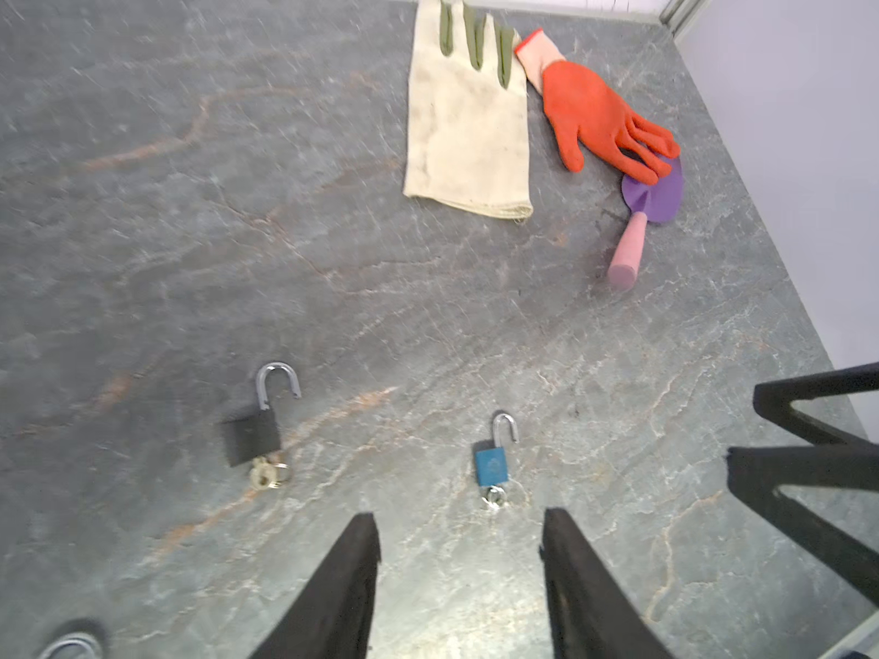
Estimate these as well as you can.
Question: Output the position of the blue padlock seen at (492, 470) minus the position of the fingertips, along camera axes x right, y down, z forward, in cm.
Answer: (3.1, 5.5, 19.2)

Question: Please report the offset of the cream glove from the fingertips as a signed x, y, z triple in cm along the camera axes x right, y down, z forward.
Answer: (1.4, -22.7, 28.1)

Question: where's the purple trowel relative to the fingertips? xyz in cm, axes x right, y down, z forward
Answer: (22.6, -18.0, 32.4)

